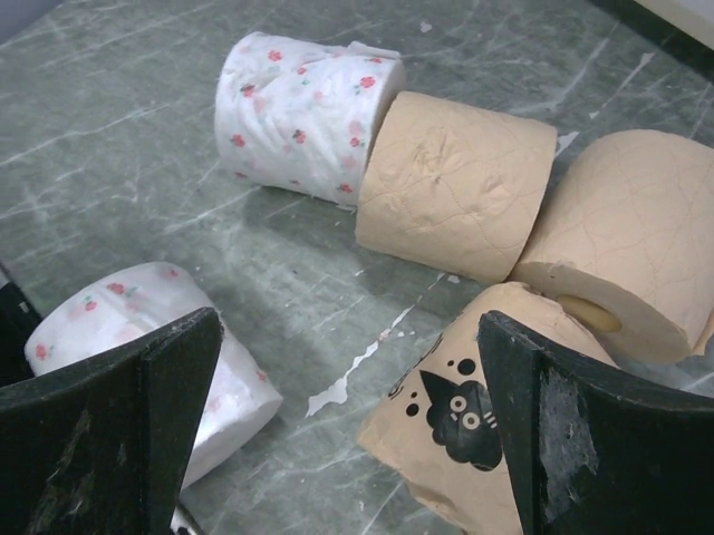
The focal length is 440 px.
The left-right offset of the white patterned paper towel roll at (301, 106) with respect to the end effector is 39 millimetres to the left.
The distance from the fingertips to the bare tan roll at (620, 245) is 173 millimetres.
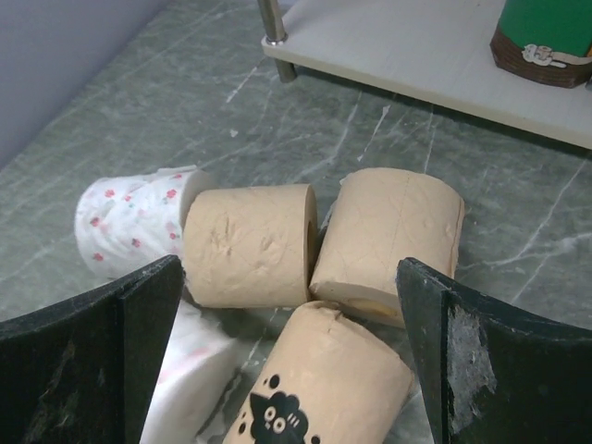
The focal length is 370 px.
The left-right offset of the white patterned paper towel roll at (130, 217) with respect to the end effector is 157 millimetres to the left.
The distance from the fingertips to the bare tan roll at (393, 215) is 157 millimetres.
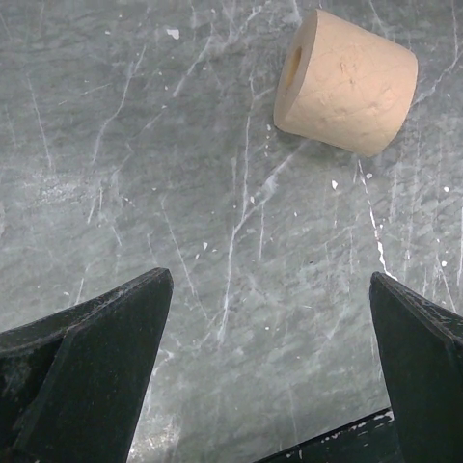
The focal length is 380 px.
The left-right offset of the bare tan paper towel roll at (346, 87) with respect to the end effector is 51 millimetres to the right.
